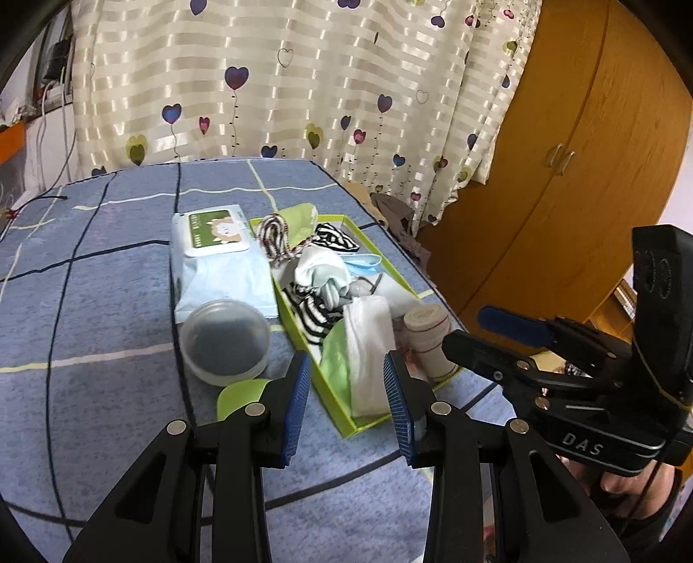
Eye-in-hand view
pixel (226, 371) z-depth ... 161 mm.
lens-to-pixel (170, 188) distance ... 388 mm.
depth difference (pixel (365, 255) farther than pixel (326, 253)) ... 65 mm.
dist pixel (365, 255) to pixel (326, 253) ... 79 mm.
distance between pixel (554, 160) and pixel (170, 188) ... 1084 mm.
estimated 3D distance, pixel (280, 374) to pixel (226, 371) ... 75 mm.
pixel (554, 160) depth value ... 611 mm.
